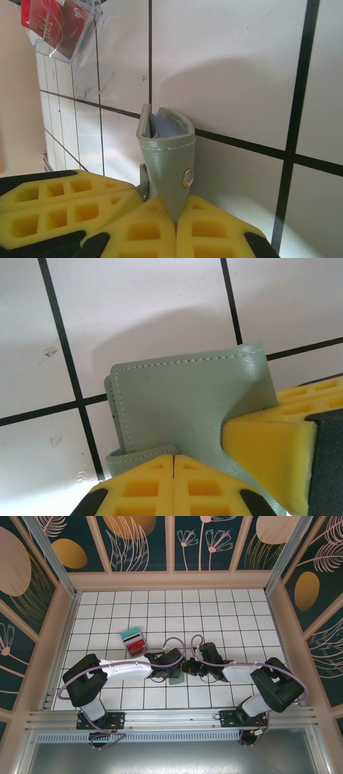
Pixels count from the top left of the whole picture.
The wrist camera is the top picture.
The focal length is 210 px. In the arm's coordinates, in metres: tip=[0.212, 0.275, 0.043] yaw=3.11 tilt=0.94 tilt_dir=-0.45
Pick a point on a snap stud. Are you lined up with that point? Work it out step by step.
Snap stud: at (187, 177)
Going straight down, the gripper lands at: (222, 190)
Gap right in the picture ≈ 0.012 m (as if seen from straight overhead; perspective puts the point's pixel left of the landing spot)
Gap up in the picture ≈ 0.019 m
Picture right, in the arm's axes = (cos(yaw), sin(yaw)) = (cos(3.11), sin(3.11)) = (-1.000, 0.032)
Picture up, in the arm's axes = (-sin(yaw), cos(yaw)) = (-0.032, -1.000)
Move = gap right · picture right + gap up · picture up = 0.012 · (-1.000, 0.032) + 0.019 · (-0.032, -1.000) = (-0.013, -0.019) m
New position = tip + move = (0.212, 0.275) + (-0.013, -0.019) = (0.199, 0.256) m
Length of the move = √((-0.013)² + (-0.019)²) = 0.023 m
Lined up (within 0.02 m)? 0.023 ≥ 0.02, so no
